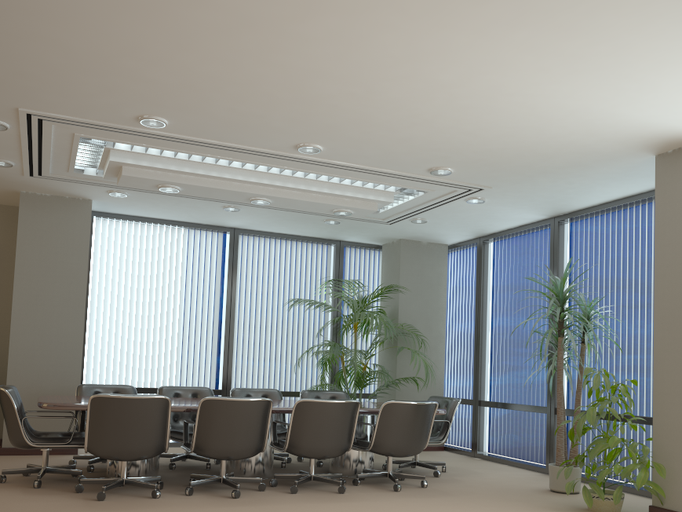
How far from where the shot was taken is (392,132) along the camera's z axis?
5.69m

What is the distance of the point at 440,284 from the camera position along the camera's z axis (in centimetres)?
1024

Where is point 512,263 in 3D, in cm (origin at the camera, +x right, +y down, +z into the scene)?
(227, 11, 925)

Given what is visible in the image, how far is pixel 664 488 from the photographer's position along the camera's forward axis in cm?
544

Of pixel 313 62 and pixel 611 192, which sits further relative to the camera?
pixel 611 192

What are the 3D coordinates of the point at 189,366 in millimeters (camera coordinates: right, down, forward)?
(-2072, 1507, 9350)

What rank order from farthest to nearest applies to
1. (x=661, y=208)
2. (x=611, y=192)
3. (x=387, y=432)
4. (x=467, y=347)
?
1. (x=467, y=347)
2. (x=611, y=192)
3. (x=387, y=432)
4. (x=661, y=208)

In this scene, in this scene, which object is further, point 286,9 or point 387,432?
point 387,432

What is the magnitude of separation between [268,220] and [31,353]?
332cm

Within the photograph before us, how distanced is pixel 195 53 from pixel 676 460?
184 inches

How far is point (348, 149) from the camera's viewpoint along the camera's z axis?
6.16 metres

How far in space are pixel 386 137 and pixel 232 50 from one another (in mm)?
1809

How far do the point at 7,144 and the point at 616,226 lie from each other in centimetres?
616

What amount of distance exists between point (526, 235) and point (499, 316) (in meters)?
1.16

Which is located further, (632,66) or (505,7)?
(632,66)

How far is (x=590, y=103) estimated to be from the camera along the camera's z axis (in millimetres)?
4955

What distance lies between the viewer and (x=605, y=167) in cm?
639

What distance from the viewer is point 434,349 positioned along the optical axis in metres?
10.1

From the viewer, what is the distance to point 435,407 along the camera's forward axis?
21.9ft

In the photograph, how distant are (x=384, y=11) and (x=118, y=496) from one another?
4250mm

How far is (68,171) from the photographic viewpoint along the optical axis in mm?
7180

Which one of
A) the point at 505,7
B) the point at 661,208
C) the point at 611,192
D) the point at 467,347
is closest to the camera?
the point at 505,7

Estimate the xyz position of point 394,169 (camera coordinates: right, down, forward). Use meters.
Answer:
(0.51, -0.82, 6.69)
